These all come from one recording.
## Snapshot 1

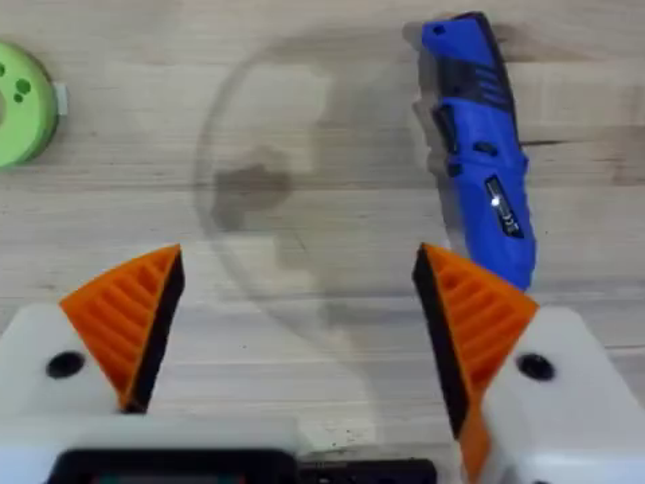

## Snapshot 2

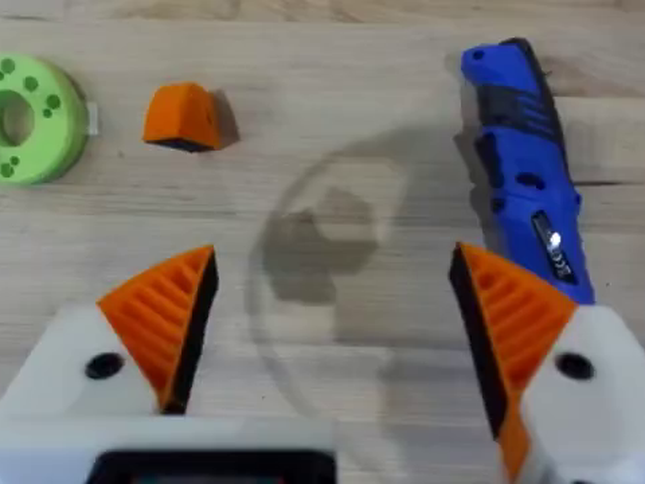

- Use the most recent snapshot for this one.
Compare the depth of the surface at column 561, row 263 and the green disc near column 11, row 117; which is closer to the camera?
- The surface at column 561, row 263.
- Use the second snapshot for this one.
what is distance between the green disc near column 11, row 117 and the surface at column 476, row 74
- 0.321 m.
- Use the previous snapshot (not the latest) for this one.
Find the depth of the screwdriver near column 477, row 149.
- 0.339 m.
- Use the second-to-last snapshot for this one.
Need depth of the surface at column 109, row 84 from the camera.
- 0.341 m.
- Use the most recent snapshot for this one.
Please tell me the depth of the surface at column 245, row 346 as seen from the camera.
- 0.362 m.
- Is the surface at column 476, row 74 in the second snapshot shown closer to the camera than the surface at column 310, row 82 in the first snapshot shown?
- Yes.
